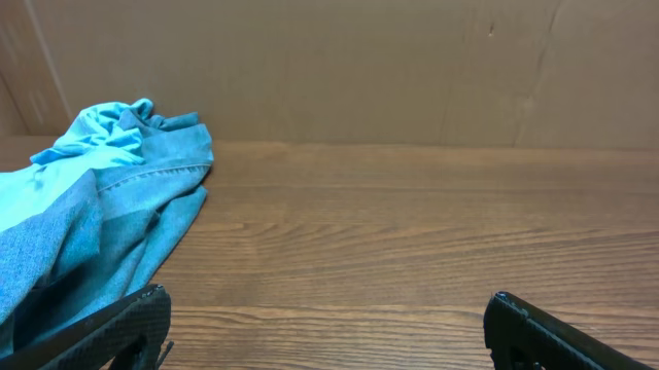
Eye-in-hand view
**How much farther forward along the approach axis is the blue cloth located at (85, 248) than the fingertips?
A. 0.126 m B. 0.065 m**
A

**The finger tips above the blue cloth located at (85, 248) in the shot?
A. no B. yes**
A

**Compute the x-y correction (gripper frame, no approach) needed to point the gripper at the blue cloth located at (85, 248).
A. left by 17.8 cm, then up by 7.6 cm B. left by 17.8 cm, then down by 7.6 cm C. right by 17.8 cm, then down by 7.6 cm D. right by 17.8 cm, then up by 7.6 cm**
B

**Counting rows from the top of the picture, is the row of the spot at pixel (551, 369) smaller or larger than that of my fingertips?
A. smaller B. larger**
B

